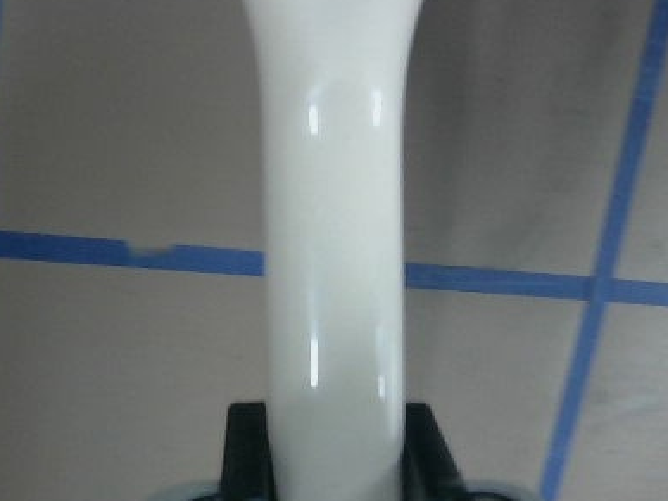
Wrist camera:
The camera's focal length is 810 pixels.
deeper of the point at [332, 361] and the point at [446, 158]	The point at [446, 158].
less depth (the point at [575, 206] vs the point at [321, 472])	The point at [321, 472].
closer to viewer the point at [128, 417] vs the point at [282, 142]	The point at [282, 142].
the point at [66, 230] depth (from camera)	0.28 m.
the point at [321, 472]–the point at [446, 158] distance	0.19 m.
